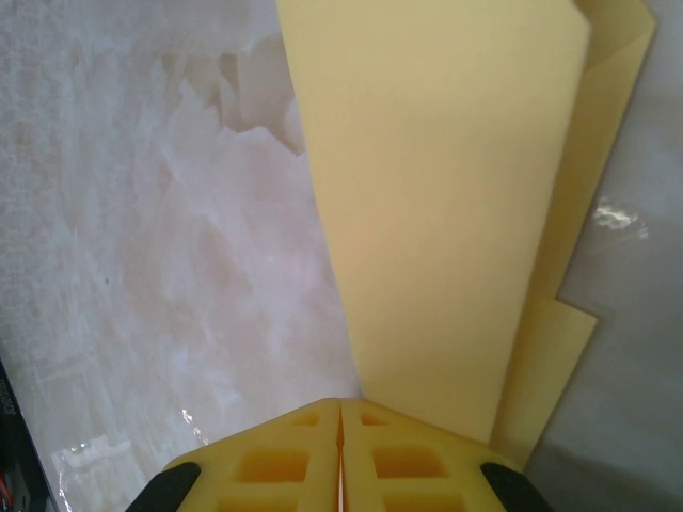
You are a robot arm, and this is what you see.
[request] Which of the spot at 320,191 and the spot at 31,306 is at the greater distance from the camera? Answer in a sentence.
[reply] Of the spot at 320,191 and the spot at 31,306, the one farther from the camera is the spot at 31,306.
[request] What's the distance to the spot at 519,366 from the camera position? Answer in a sentence.
[reply] The estimated depth of the spot at 519,366 from the camera is 7.1 cm.
[request] What's the depth to the folded yellow paper at 438,192? Answer in a sentence.
[reply] From the viewpoint of this photo, the folded yellow paper at 438,192 is 7.2 cm away.
